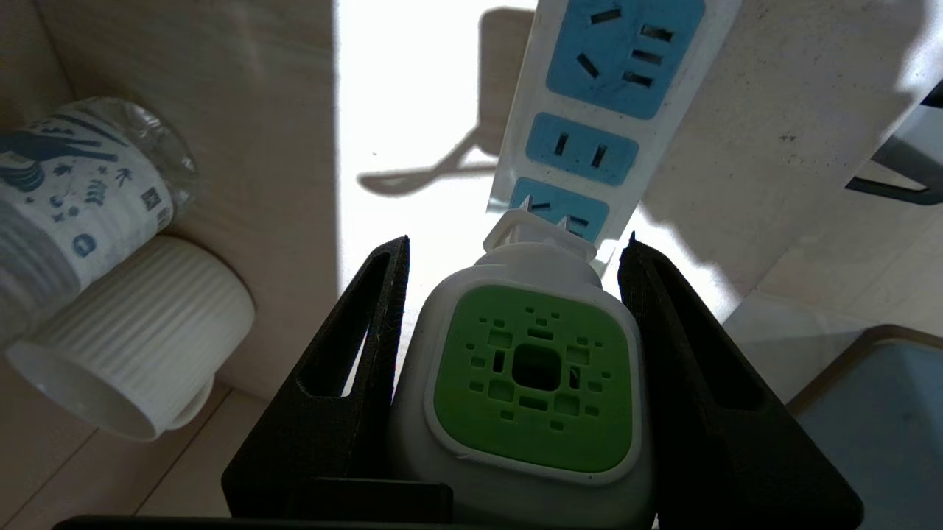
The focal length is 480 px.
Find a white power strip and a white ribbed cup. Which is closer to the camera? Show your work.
White power strip: pixel (589, 96), depth ≈ 14.7 cm
White ribbed cup: pixel (139, 330), depth ≈ 26.1 cm
Comparison: 14.7 < 26.1
Closer to the camera: white power strip
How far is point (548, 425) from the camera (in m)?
0.08
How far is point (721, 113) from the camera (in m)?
0.17
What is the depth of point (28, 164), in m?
0.20
